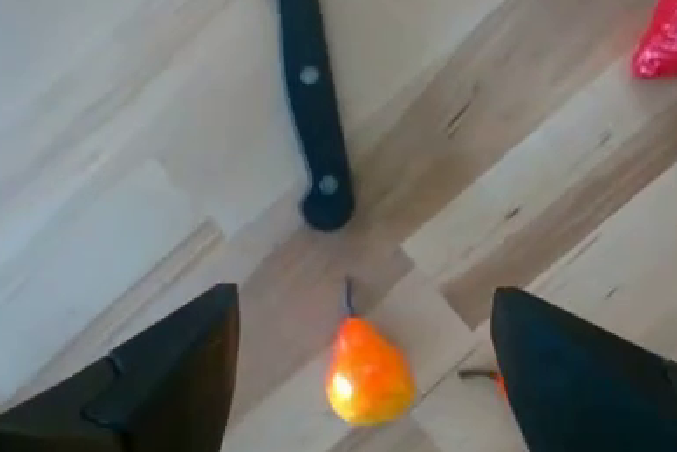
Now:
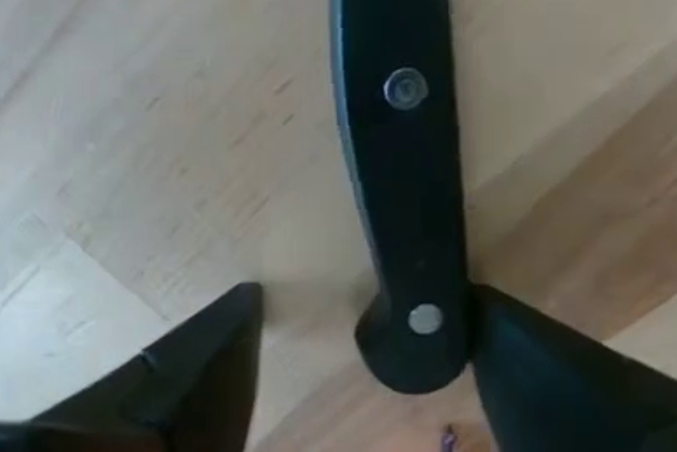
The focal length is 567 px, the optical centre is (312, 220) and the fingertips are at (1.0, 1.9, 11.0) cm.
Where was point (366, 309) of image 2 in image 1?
[300, 198]
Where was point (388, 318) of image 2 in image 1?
[312, 189]
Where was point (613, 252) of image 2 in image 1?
[420, 169]
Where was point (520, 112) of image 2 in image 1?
[366, 95]
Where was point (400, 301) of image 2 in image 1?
[316, 177]
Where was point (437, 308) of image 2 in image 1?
[333, 177]
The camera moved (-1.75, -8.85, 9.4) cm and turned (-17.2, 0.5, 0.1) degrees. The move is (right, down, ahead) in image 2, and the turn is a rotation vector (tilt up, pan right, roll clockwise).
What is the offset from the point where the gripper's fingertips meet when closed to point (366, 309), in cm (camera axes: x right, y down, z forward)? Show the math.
Match in image 1: (300, 198)
Lens distortion: small
Without the rotation = (300, 198) rotated by (17.2, -0.5, -0.1) degrees = (294, 20)
Disparity in y = 20 - 309 = -289 px
Pixels from centre = 20 - 220 = -200 px
Depth = (focal length * move down - pixels from centre * move ahead) / disparity = (567 * (-8.85) - (-200) * 9.4) / (-289) = (-5017.95 - (-1880)) / (-289) = -3137.95 / (-289) = 10.9 cm
Right of the camera = (x - centre x) * depth / focal length = (366 - 312) * 10.9 / 567 = 1.0 cm
Down from the camera = (y - centre y) * depth / focal length = (309 - 220) * 10.9 / 567 = 1.7 cm
From the fingertips = (right, down, depth) - fingertips = (1.0, 1.7, 10.9) - (1.0, 1.9, 11.0) = (0.0, -0.2, -0.1) cm
Would the fingertips close on that exact spot? yes
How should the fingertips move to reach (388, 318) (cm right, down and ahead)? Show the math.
Match in image 1: (312, 189)
Lens distortion: small
Without the rotation = (312, 189) rotated by (17.2, -0.5, -0.1) degrees = (307, 10)
Disparity in y = 10 - 318 = -308 px
Pixels from centre = 10 - 220 = -210 px
Depth = (focal length * move down - pixels from centre * move ahead) / disparity = (567 * (-8.85) - (-210) * 9.4) / (-308) = (-5017.95 - (-1974)) / (-308) = -3043.95 / (-308) = 9.9 cm
Right of the camera = (x - centre x) * depth / focal length = (388 - 312) * 9.9 / 567 = 1.3 cm
Down from the camera = (y - centre y) * depth / focal length = (318 - 220) * 9.9 / 567 = 1.7 cm
From the fingertips = (right, down, depth) - fingertips = (1.3, 1.7, 9.9) - (1.0, 1.9, 11.0) = (0.3, -0.2, -1.1) cm
Would the fingertips close on that exact spot? yes
